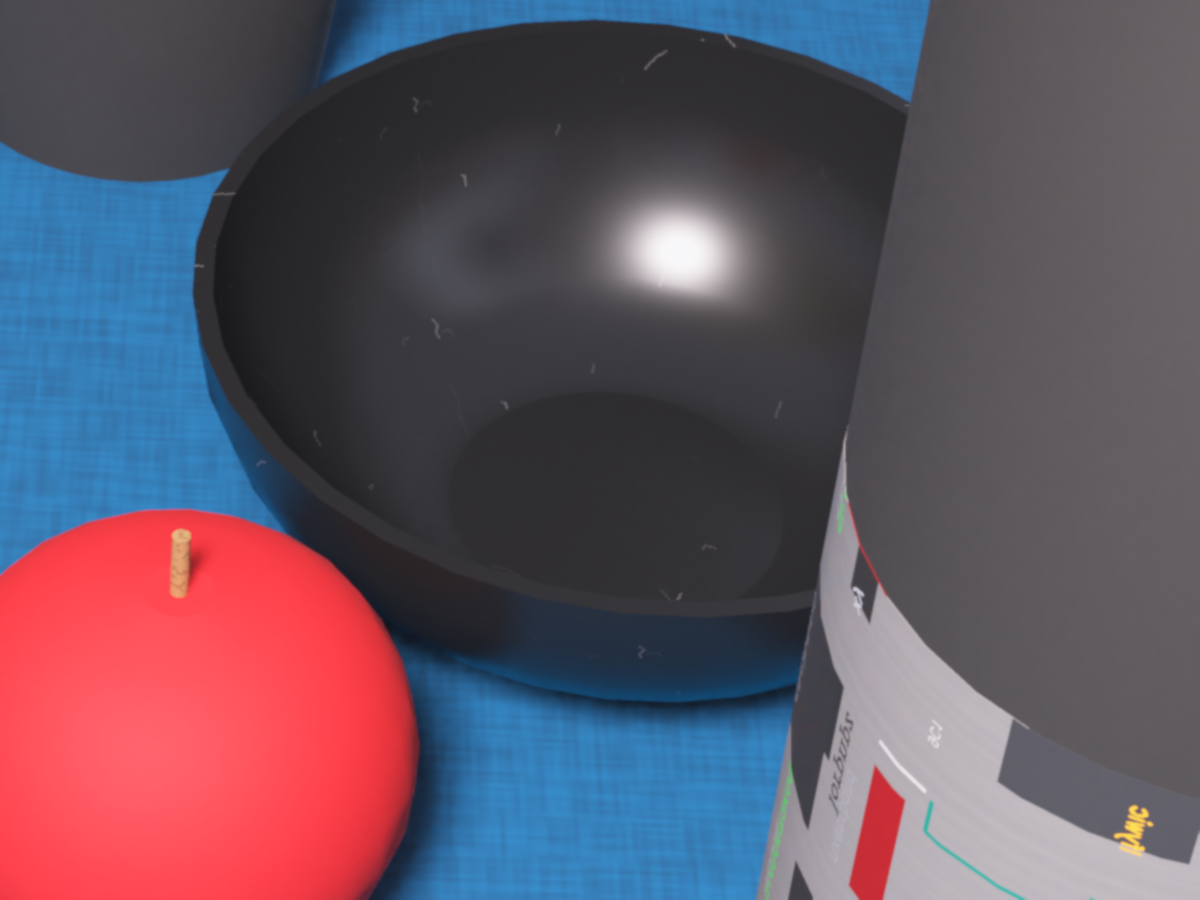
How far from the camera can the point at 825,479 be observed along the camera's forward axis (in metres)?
0.647

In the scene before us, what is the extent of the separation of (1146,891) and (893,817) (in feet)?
0.101

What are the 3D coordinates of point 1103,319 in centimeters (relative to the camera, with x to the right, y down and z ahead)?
(4.6, -1.2, 36.8)

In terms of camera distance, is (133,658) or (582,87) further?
(582,87)

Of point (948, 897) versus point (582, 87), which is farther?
point (582, 87)

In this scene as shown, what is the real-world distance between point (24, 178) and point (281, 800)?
19.5 centimetres

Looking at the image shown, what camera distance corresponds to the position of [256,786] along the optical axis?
0.525 m

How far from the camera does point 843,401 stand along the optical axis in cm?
65.5

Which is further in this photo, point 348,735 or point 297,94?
point 297,94

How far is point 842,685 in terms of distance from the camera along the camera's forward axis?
0.429 m

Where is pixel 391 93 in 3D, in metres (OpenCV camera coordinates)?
(-0.033, -0.057, 0.647)

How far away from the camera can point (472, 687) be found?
0.613 meters

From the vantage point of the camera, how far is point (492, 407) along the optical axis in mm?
652

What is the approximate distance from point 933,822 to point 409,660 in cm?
20.6

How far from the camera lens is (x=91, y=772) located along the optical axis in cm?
52.3

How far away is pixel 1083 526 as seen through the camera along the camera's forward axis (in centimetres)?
38.2

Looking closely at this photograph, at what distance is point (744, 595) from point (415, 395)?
6.5cm
